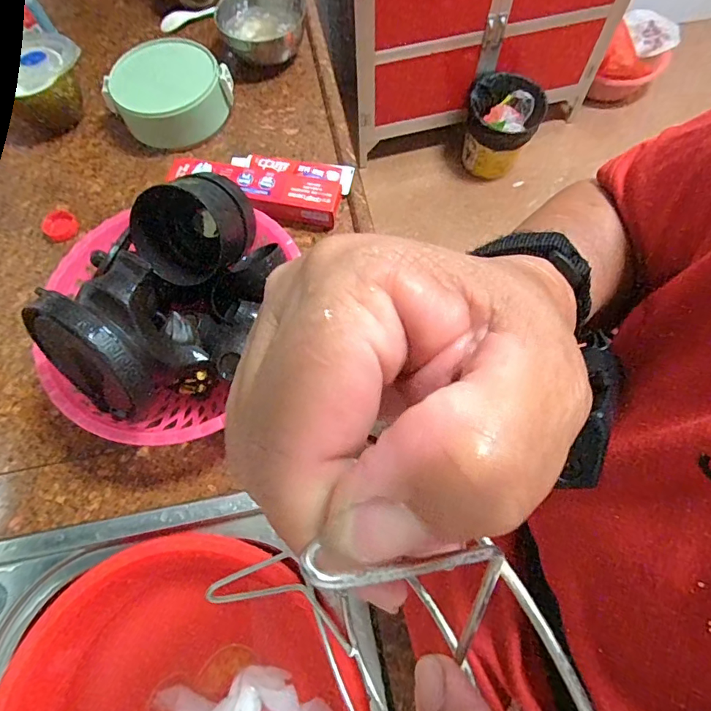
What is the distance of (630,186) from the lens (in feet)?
0.733

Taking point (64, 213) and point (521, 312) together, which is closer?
point (521, 312)

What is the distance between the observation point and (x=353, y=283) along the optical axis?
0.272 feet

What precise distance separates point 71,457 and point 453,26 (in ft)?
4.408

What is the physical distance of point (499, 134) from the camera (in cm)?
127.8

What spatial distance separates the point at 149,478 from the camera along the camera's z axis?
1.492 ft

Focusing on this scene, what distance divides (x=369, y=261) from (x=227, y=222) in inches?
15.41

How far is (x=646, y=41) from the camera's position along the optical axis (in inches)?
56.97

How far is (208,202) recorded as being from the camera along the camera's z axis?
42.6 centimetres

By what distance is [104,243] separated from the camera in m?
0.468

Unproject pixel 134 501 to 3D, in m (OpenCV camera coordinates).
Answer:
(-0.220, 0.145, 0.446)

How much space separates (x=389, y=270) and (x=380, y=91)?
4.752 feet

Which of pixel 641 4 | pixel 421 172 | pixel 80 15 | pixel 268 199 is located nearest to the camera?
pixel 268 199

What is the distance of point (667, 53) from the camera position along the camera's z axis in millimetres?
1464

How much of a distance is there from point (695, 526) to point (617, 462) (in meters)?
0.030

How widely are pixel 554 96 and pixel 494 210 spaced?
15.65 inches

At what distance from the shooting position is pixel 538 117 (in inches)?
53.09

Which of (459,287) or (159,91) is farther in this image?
(159,91)

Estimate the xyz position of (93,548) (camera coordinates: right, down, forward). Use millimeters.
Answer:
(-255, 188, 436)

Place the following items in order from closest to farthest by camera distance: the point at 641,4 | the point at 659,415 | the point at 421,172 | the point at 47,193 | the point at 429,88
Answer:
the point at 659,415
the point at 47,193
the point at 429,88
the point at 421,172
the point at 641,4

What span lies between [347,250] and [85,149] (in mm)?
713

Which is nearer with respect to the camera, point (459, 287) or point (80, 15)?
point (459, 287)

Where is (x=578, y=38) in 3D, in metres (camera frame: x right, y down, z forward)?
(0.634, -0.900, 1.272)
